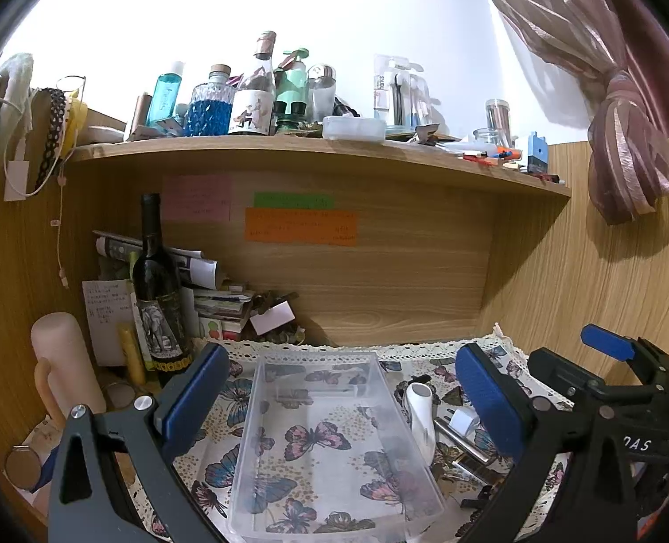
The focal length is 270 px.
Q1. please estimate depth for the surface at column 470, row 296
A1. Around 56.9 cm.

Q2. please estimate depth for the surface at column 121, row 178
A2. Around 38.0 cm.

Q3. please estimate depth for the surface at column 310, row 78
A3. Around 33.0 cm.

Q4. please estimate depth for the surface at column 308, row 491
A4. Around 21.1 cm.

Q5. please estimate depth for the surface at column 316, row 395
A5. Around 37.3 cm.

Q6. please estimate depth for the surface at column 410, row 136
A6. Around 29.0 cm.

